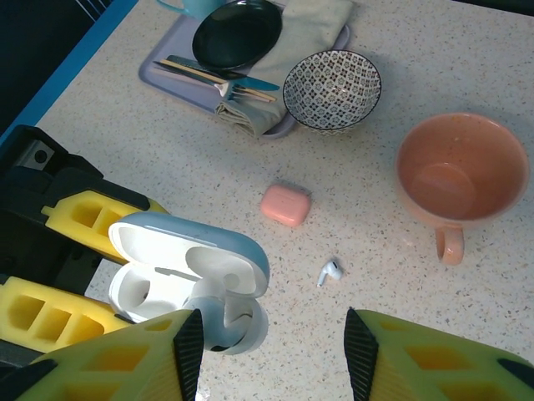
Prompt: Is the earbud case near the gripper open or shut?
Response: It is open.

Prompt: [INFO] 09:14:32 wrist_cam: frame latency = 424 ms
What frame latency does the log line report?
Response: 424 ms

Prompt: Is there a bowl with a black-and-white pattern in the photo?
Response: Yes, there is.

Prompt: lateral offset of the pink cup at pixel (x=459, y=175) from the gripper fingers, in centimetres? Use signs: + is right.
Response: +22

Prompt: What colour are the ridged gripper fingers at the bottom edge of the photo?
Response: They are yellow with black tips.

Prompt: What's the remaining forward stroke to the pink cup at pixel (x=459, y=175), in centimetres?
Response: 28

